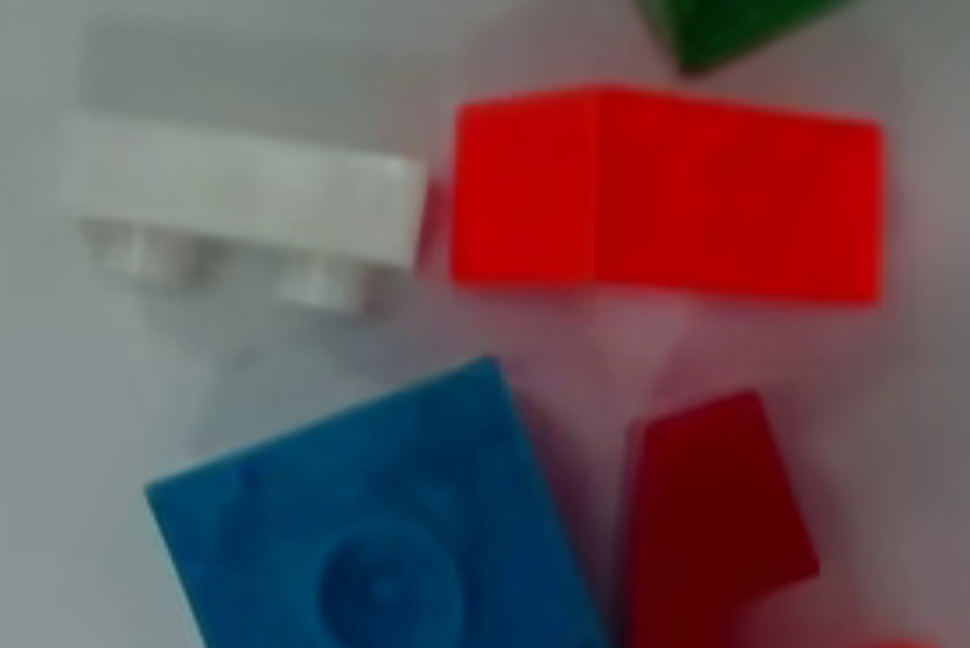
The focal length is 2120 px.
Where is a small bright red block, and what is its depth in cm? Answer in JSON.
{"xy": [600, 180], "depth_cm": 17.0}
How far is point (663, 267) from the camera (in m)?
0.174
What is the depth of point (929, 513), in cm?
18.6
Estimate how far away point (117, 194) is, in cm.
18.4
